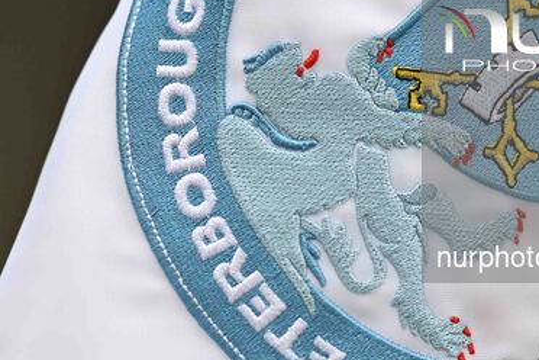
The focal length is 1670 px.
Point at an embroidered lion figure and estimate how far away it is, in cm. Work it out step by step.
Location: (339, 167)
Opposite edges: (244, 63), (470, 347)
Size in the image = √((470 - 244)² + (347 - 63)²) = 363 px
True size ≈ 13.2 cm
Depth = focal length · true size / size in the image = 1670 · 13.2 / 363 = 60.7 cm
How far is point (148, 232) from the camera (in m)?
0.596
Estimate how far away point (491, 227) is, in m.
0.623
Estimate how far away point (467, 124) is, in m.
0.622
